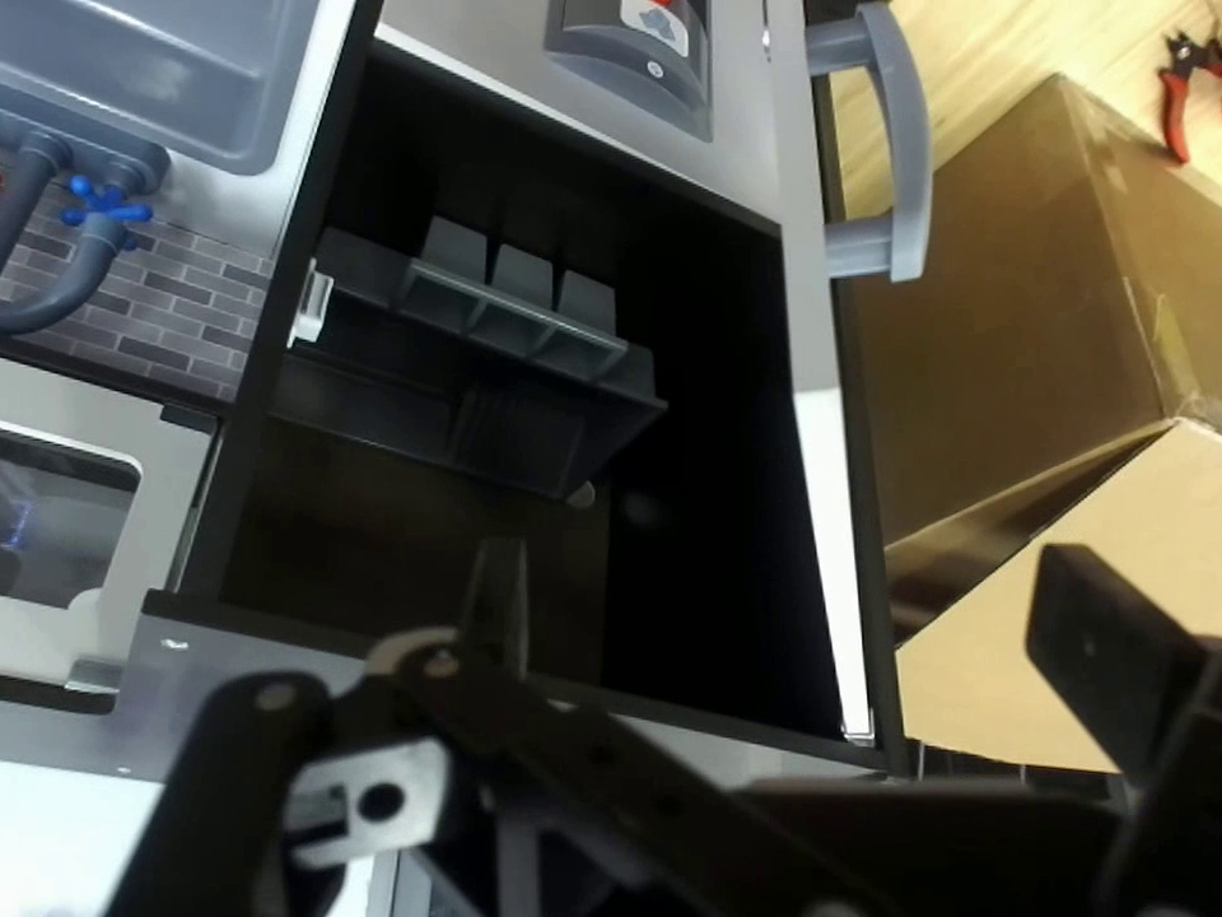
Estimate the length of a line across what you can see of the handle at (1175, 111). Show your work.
Real span ≈ 7.0 cm
Endpoints: (1173, 72), (1179, 162)
Apparent span = sqrt((1179 - 1173)^2 + (162 - 72)^2) = 90 px
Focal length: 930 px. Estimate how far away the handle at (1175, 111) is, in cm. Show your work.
Distance from the camera = focal length * real span / apparent span = 930 * 7.0 / 90 = 72.3 cm
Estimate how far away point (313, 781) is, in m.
0.101
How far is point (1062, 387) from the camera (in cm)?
62.1
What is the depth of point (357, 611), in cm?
59.5
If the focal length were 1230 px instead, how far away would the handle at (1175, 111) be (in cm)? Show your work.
Distance from the camera = focal length * real span / apparent span = 1230 * 7.0 / 90 = 95.7 cm
